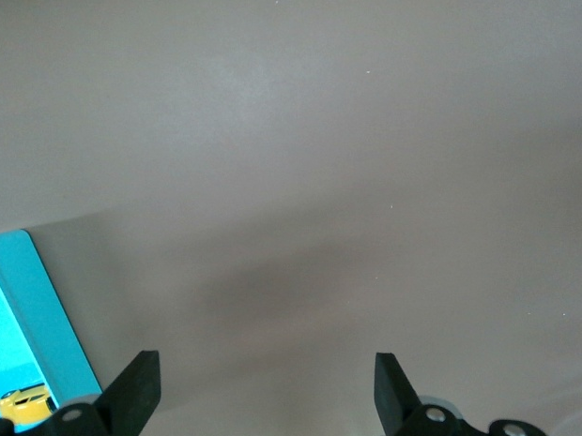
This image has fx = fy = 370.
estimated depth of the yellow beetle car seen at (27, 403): 504 millimeters
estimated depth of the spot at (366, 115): 513 millimeters
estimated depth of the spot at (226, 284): 545 millimeters
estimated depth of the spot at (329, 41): 490 millimeters
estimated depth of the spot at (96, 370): 554 millimeters
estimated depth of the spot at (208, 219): 524 millimeters
